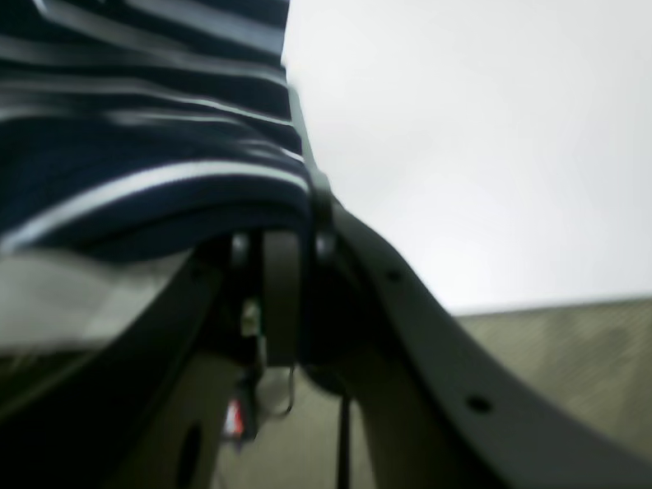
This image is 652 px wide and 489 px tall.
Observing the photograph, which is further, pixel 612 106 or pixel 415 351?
pixel 612 106

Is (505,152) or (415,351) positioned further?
(505,152)

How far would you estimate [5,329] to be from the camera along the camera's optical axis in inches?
9.75

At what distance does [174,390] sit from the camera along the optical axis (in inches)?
2.38

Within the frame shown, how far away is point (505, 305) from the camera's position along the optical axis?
0.229m

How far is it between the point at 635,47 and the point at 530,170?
0.228ft

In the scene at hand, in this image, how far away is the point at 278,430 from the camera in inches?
41.18

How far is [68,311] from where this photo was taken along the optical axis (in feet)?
0.799

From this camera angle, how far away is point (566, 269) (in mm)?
225

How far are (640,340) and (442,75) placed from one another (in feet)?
3.261

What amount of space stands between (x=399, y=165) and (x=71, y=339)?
20.4 centimetres

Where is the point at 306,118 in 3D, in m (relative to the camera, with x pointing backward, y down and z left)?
(-0.223, -0.062, 0.010)

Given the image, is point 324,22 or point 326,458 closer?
point 324,22

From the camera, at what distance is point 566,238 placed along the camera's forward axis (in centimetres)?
22.3

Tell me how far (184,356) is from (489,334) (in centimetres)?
100.4

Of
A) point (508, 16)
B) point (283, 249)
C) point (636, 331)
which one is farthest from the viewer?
point (636, 331)

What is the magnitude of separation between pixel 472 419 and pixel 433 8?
0.207m

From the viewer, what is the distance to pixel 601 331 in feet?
3.185

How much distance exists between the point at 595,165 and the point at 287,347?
0.189 m

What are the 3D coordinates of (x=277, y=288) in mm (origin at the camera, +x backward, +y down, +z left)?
(-95, 9, 11)

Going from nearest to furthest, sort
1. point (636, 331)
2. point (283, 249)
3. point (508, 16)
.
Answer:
point (283, 249)
point (508, 16)
point (636, 331)

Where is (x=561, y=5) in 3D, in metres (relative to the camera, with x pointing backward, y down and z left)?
(-0.211, -0.108, -0.106)

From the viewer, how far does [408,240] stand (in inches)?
8.96
